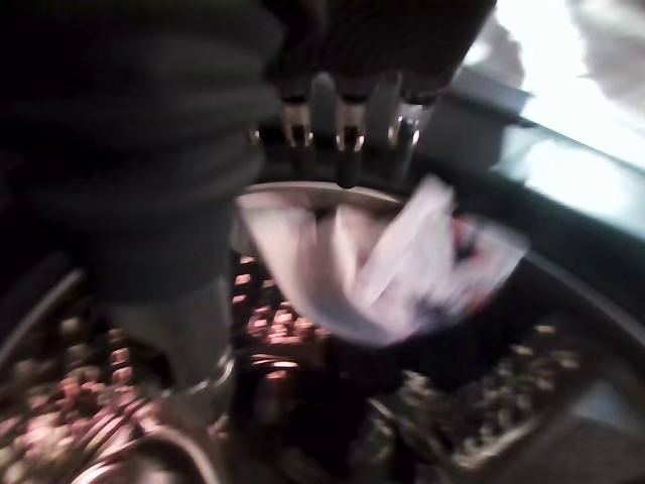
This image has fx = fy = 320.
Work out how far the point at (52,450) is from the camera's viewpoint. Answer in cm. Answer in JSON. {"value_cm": 12.7}
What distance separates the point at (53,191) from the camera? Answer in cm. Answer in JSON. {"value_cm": 6.6}
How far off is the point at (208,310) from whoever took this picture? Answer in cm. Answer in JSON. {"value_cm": 10.4}
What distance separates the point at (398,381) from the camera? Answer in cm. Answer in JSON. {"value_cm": 16.9}
